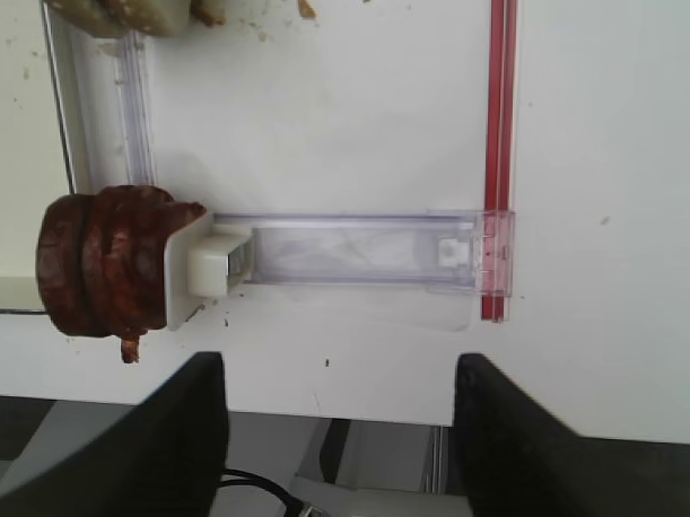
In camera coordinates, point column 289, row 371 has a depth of 27.9 centimeters.
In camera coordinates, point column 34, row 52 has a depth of 25.1 centimeters.
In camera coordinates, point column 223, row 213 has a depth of 26.0 centimeters.
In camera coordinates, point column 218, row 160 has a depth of 25.3 centimeters.
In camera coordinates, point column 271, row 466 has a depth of 45.5 centimeters.
